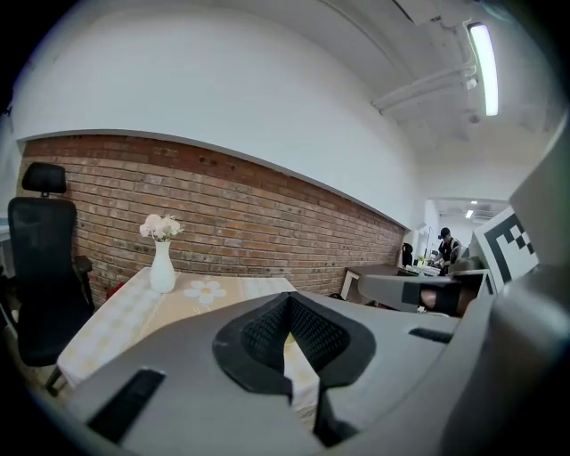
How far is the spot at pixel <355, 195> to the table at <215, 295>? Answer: 1236 millimetres
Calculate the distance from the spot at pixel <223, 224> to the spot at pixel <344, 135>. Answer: 1187 millimetres
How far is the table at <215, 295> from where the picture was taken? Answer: 493 millimetres
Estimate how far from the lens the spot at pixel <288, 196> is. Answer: 965 millimetres
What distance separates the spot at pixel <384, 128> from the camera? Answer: 1308 millimetres
